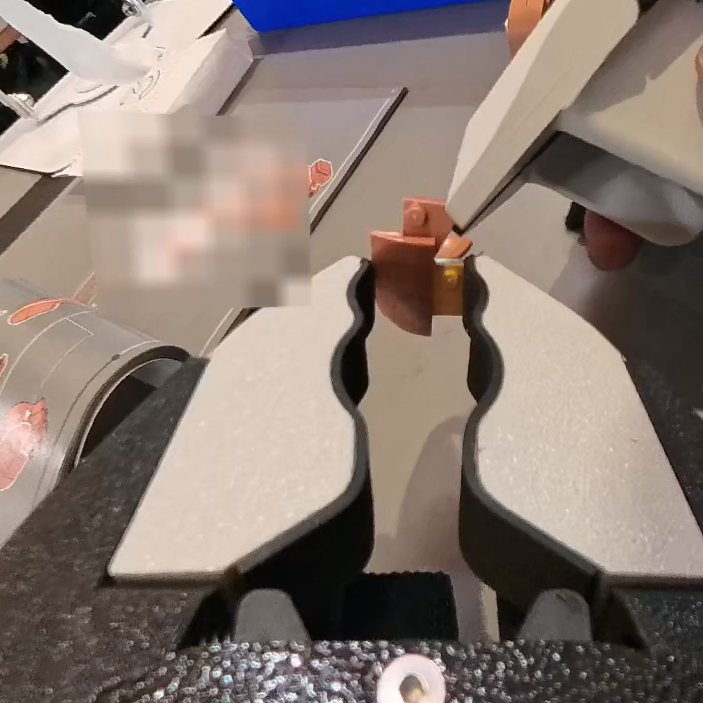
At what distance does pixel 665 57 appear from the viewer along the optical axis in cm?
10.1

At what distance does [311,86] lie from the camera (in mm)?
342

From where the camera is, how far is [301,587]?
0.074 meters

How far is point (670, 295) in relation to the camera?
167 millimetres

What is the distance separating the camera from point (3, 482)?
0.233 metres

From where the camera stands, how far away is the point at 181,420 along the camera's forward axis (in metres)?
0.086

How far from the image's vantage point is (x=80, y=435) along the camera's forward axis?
0.212m

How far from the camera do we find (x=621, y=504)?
0.068 m

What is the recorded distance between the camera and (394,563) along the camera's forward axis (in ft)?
0.557
